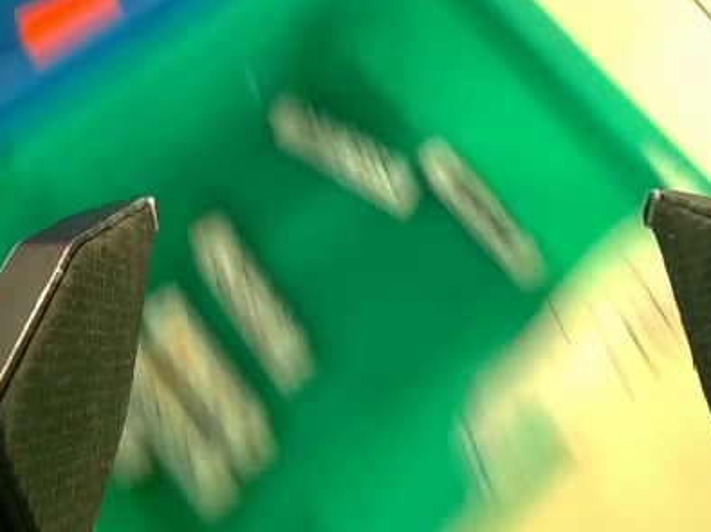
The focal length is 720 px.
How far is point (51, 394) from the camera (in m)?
0.07
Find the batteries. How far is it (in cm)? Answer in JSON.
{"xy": [249, 300], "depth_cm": 20.3}
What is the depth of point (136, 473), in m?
0.18
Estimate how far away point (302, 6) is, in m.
0.18
